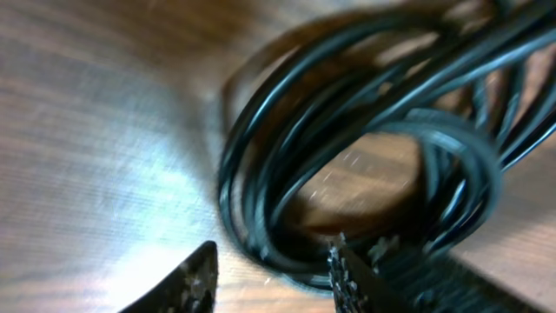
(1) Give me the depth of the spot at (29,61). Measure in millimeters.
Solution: Roughly 65 mm from the viewpoint.
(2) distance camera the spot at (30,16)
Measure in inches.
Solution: 2.4 in.
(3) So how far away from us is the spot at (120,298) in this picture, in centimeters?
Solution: Roughly 13.6 cm.
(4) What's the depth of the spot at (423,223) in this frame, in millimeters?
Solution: 123 mm.
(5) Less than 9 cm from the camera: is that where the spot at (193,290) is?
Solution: yes
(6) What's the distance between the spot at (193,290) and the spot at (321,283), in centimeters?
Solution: My estimate is 8.1 cm.
